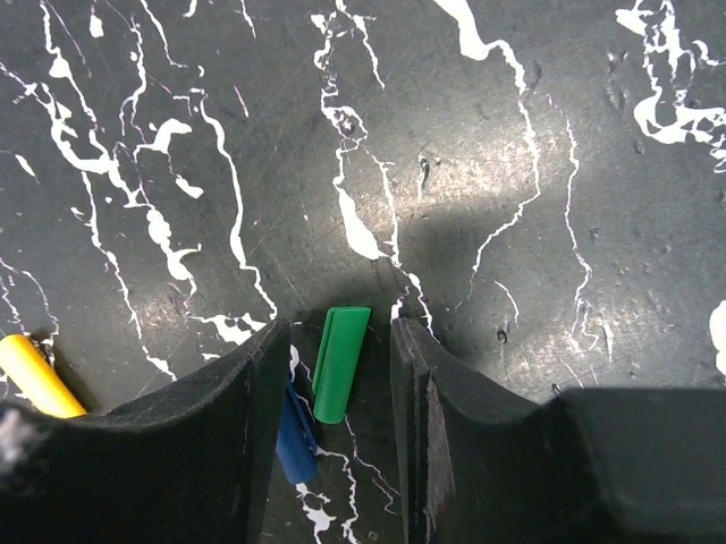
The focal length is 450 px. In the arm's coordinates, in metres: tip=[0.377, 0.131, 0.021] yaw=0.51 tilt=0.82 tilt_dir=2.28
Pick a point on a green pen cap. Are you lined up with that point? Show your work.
Green pen cap: pixel (346, 322)
Where the gripper would land if lowered vertically: (339, 326)
Error right in the image ≈ 0.003 m
Error up in the image ≈ 0.002 m
Image right, in the arm's axes = (cos(yaw), sin(yaw)) = (cos(0.51), sin(0.51)) = (0.873, 0.488)
Image up, in the arm's axes = (-sin(yaw), cos(yaw)) = (-0.488, 0.873)
Move = error right × image right + error up × image up = 0.003 × (0.873, 0.488) + 0.002 × (-0.488, 0.873) = (0.002, 0.003) m
New position = tip + move = (0.377, 0.131) + (0.002, 0.003) = (0.379, 0.134) m
Distance to move = √(0.002² + 0.003²) = 0.004 m
Lined up (within 0.02 m)? 0.004 < 0.02, so yes
